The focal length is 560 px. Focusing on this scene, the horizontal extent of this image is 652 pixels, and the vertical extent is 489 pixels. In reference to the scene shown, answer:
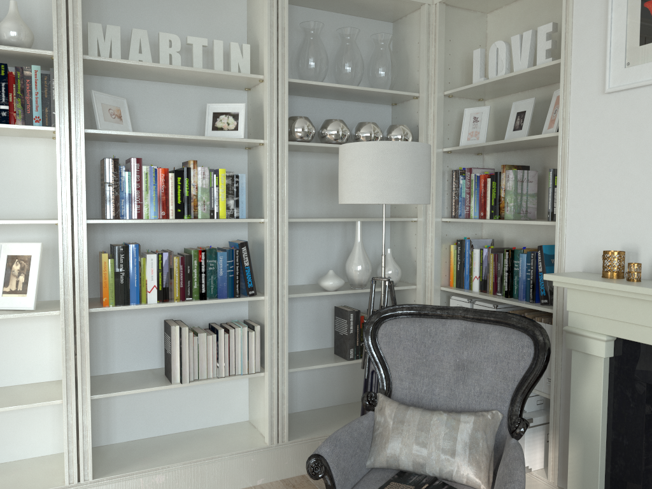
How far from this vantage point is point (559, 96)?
2.49 meters

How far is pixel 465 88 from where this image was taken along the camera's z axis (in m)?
3.12

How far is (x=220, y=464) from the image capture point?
113 inches

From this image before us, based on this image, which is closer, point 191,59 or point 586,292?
point 586,292

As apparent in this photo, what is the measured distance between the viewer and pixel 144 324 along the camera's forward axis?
3.03 metres

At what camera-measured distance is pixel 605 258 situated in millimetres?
2179

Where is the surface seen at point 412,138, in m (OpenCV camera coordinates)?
(0.51, -0.62, 3.32)

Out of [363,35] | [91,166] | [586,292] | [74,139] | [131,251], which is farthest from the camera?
[363,35]

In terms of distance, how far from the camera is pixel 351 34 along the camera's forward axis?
3264 millimetres

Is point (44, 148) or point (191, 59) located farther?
point (191, 59)

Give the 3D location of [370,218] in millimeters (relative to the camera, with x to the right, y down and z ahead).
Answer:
(257, -148, 3232)

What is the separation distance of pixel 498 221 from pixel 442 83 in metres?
0.92

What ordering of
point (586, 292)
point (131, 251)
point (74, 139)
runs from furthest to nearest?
point (131, 251) > point (74, 139) > point (586, 292)

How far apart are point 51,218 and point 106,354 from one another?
0.75 meters

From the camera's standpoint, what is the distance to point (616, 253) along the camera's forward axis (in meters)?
2.15

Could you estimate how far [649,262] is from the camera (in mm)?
2151

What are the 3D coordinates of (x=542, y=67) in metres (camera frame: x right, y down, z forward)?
(1.01, -0.83, 2.64)

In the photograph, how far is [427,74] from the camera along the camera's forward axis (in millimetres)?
3297

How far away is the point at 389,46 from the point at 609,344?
229cm

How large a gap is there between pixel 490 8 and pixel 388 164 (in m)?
1.56

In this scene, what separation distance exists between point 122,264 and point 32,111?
77 centimetres

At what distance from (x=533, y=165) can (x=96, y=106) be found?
2.28 metres

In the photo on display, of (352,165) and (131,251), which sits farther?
(131,251)
